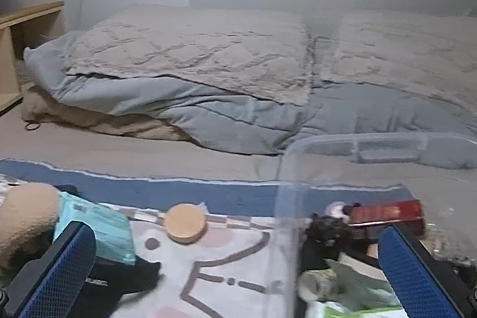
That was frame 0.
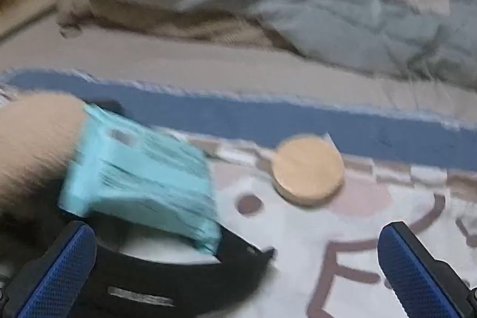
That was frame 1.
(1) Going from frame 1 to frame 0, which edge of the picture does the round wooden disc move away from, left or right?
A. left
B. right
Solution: B. right
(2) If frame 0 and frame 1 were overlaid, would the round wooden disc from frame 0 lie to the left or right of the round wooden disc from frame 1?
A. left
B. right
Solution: A. left
